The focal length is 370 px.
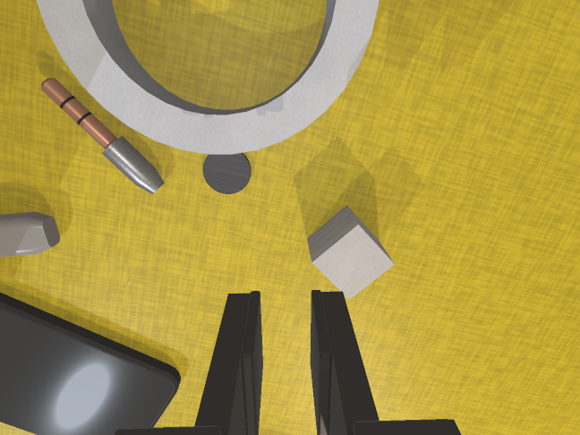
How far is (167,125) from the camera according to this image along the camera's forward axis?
4.84 inches

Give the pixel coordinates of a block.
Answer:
(348, 252)

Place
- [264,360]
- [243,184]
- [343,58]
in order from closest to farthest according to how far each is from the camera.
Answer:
[343,58]
[243,184]
[264,360]

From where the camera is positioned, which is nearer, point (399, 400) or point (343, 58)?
point (343, 58)

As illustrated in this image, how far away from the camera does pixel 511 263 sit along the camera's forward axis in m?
0.17

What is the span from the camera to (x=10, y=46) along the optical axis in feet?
0.44

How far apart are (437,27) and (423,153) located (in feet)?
0.15

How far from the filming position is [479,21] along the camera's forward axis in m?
0.14

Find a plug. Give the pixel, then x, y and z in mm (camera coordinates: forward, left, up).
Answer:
[105,137], at (139, 69, 30)

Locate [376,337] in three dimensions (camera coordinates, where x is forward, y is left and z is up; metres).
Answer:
(0.186, -0.044, -0.061)

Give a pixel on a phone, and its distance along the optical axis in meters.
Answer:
(61,375), 0.176 meters

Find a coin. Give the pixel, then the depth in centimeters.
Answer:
(226,172), 15.1 centimeters

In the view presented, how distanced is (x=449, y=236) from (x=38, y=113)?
0.18 m

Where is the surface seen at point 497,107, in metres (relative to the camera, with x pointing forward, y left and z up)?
(0.149, -0.084, 0.045)

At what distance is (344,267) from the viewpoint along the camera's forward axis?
145mm

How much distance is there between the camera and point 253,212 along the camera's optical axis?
0.525ft

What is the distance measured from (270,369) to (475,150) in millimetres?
143

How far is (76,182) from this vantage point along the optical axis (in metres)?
0.15

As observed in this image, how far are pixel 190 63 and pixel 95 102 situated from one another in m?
0.04

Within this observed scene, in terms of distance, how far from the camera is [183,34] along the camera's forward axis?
135mm
